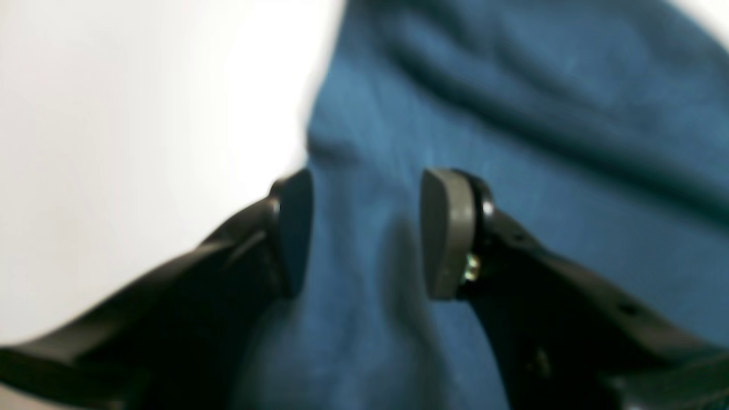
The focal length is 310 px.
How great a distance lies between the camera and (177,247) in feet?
0.525

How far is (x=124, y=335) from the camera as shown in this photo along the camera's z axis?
0.160 ft

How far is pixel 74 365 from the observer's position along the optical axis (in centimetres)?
4.3

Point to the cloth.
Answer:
[512,142]
